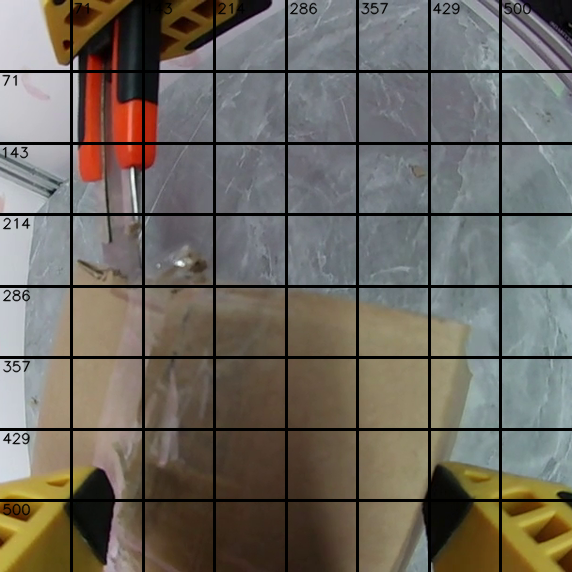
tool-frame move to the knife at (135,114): Left: 2 in / up: 3 in / forward: 2 in
